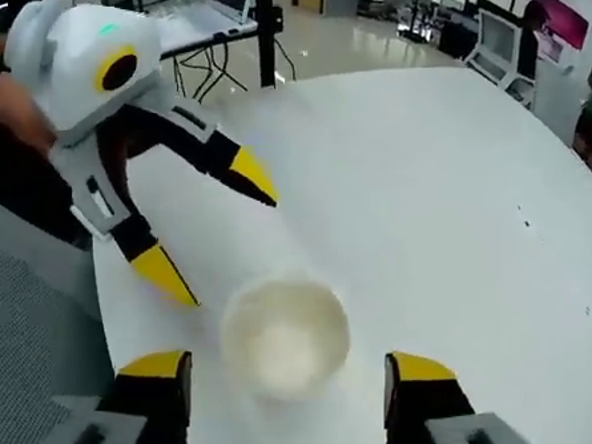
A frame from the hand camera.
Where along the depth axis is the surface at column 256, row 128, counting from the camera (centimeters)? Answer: It's about 44.4 cm away.
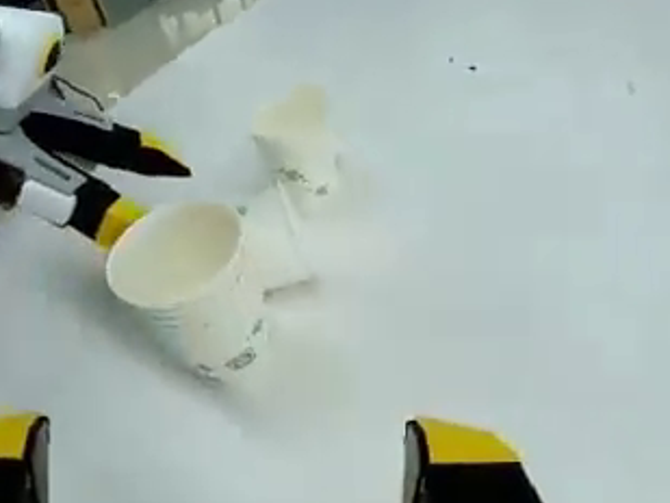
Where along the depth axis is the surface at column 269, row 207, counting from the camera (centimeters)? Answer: It's about 28.6 cm away.
